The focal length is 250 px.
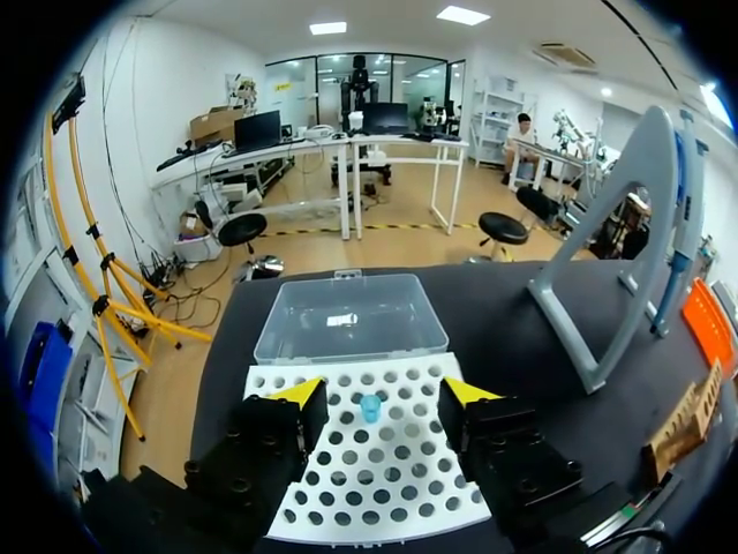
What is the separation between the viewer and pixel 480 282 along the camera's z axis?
0.964 feet

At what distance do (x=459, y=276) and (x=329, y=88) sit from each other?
5.62 m

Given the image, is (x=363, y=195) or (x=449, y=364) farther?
(x=363, y=195)

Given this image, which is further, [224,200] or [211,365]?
[224,200]

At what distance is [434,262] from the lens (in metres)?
1.59

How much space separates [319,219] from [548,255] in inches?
78.82

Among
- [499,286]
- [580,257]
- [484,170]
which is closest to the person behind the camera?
[499,286]

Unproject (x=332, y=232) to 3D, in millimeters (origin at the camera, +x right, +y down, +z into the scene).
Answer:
(-382, -443, 1862)

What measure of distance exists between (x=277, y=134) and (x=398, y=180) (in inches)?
70.16

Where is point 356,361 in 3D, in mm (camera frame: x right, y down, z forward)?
(-15, 43, 140)

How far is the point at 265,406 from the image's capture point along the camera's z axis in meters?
0.08

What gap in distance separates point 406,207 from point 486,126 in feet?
9.21

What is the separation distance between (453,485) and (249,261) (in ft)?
5.68

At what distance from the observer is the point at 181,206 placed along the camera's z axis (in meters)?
1.61

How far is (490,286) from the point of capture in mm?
288

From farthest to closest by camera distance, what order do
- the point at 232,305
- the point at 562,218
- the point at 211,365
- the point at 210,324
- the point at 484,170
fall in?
1. the point at 484,170
2. the point at 562,218
3. the point at 210,324
4. the point at 232,305
5. the point at 211,365

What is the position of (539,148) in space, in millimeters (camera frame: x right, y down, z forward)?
(1936, -1731, 2180)

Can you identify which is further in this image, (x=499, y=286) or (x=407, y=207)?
(x=407, y=207)

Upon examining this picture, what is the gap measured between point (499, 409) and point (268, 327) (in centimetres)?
16.4

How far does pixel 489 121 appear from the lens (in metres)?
3.23

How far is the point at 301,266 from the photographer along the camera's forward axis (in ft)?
5.12

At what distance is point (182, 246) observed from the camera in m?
1.44

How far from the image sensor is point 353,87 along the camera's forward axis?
2013 millimetres
